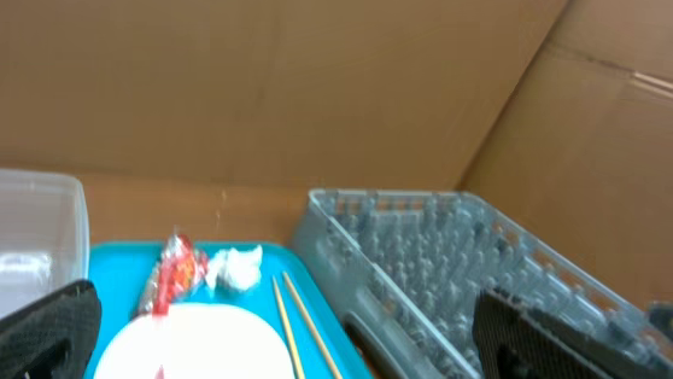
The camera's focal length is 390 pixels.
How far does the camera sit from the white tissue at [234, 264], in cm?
Maybe 48.3 cm.
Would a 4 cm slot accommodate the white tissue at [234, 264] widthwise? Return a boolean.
false
